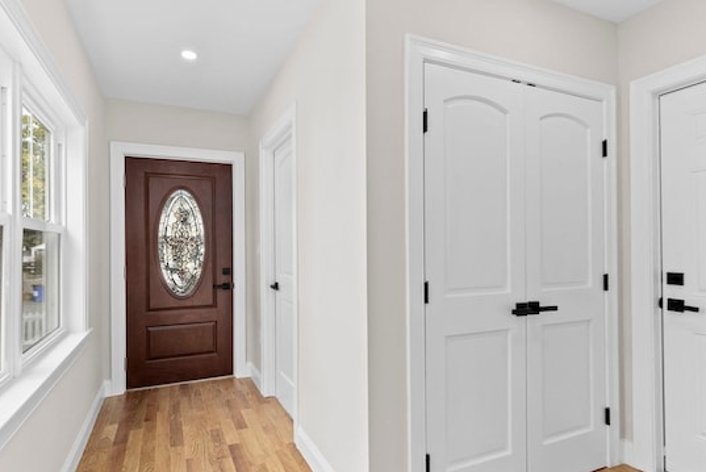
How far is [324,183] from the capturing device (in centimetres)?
215

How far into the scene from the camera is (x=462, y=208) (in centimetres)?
190

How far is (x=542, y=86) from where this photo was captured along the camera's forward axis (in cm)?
216

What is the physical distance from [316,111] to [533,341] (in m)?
1.63

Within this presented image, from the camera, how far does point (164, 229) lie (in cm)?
359

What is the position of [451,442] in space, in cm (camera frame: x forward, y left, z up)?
(183, -44, -92)

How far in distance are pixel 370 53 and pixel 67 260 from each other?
2.24 metres

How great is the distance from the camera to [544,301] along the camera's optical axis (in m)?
2.12

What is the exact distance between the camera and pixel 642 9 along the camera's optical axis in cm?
234

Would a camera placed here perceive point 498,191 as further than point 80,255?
No

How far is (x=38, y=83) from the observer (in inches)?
72.6

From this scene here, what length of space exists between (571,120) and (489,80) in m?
0.59

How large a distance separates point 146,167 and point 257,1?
200cm

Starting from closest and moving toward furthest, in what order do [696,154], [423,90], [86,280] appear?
[423,90] → [696,154] → [86,280]

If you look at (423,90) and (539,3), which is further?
(539,3)

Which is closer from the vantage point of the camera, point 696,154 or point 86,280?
point 696,154

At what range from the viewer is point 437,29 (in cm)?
186

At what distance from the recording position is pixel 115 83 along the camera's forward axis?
3.07 m

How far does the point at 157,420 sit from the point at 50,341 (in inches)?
41.4

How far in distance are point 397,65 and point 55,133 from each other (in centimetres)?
208

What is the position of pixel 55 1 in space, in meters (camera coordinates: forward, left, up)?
(1.87, 1.40, 1.10)

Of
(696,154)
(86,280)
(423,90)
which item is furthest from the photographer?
(86,280)

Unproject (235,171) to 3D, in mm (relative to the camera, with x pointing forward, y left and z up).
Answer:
(3812, 1110, 604)
